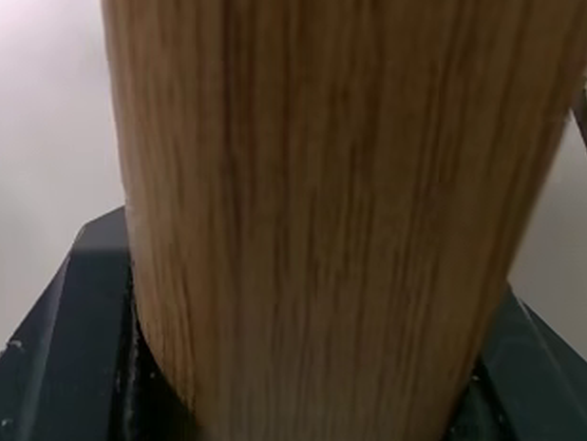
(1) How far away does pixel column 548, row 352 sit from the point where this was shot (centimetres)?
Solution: About 7.1 centimetres from the camera.
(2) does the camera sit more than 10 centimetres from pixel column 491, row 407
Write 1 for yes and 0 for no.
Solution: 0
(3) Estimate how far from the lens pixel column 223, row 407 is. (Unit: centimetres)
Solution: 6.4 centimetres from the camera.
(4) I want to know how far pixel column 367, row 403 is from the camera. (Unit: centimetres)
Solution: The camera is 6.5 centimetres from pixel column 367, row 403.
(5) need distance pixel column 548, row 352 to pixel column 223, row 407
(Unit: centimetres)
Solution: I get 2.9 centimetres.
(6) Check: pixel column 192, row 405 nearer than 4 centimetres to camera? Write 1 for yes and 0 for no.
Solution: 0
